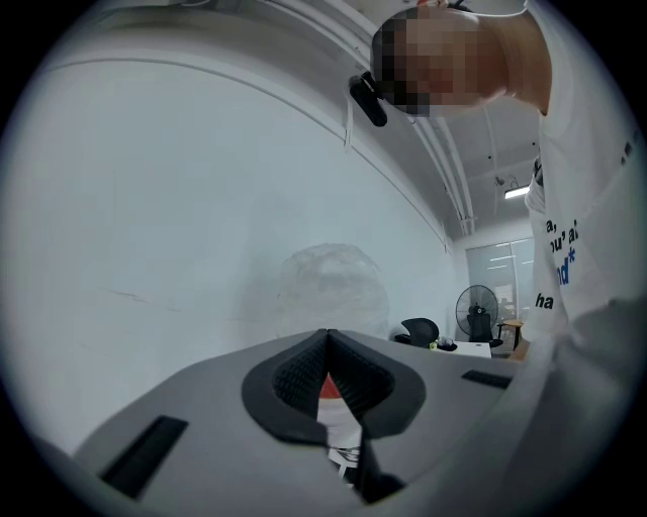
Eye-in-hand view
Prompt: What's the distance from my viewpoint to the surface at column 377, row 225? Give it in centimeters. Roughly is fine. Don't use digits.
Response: Eighty-four centimetres

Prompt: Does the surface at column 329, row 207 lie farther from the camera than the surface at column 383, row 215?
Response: No

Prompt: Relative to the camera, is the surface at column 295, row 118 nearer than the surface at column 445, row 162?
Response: Yes

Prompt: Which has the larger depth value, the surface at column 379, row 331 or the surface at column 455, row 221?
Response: The surface at column 455, row 221

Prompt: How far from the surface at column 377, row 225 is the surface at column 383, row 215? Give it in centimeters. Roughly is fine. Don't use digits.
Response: Thirteen centimetres

